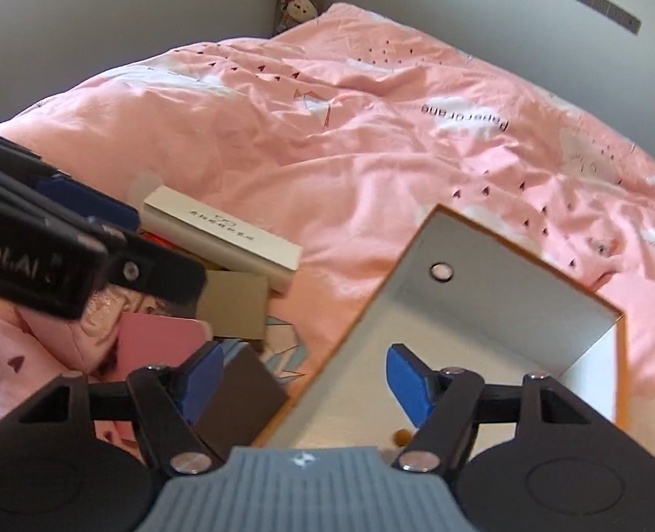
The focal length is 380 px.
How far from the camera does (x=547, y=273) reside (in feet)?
1.010

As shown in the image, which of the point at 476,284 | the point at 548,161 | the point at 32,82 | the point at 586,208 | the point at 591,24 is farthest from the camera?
the point at 591,24

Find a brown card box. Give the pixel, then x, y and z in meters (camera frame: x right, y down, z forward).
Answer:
[235, 306], at (-0.075, 0.033, 0.314)

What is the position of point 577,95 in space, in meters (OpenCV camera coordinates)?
(1.252, -0.830, 1.504)

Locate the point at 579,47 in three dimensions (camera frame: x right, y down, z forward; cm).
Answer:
(123.2, -103.5, 136.6)

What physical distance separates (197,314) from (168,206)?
10.7cm

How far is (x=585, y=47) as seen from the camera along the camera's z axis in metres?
1.348

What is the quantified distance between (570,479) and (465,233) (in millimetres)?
303

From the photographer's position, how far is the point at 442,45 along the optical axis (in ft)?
3.387

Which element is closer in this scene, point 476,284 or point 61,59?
point 476,284

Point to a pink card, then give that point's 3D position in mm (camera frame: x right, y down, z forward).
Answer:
(163,342), at (-122, 58, 271)

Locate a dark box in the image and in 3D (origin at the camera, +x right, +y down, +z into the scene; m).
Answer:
(243, 391), at (-0.059, 0.090, 0.265)

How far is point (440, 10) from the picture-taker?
1.620 metres

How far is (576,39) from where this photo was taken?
53.20 inches

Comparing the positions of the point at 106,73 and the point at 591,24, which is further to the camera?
the point at 591,24

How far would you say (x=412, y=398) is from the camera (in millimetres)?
107

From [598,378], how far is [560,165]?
1.985 feet

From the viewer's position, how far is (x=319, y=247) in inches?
16.28

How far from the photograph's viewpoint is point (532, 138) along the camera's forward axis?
669mm

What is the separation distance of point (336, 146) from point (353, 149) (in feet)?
0.085
